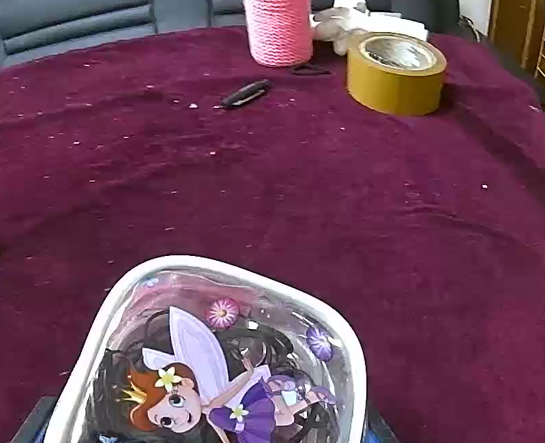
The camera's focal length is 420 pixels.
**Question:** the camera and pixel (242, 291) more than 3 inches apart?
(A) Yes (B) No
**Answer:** (A)

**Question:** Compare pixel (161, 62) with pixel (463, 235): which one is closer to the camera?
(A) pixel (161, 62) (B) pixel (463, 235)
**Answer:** (B)

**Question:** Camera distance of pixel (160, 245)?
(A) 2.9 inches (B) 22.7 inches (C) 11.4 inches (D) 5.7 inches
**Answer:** (C)

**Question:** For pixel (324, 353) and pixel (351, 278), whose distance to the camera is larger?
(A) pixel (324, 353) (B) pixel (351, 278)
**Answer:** (B)

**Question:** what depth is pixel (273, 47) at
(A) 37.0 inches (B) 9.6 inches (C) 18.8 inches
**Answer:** (C)

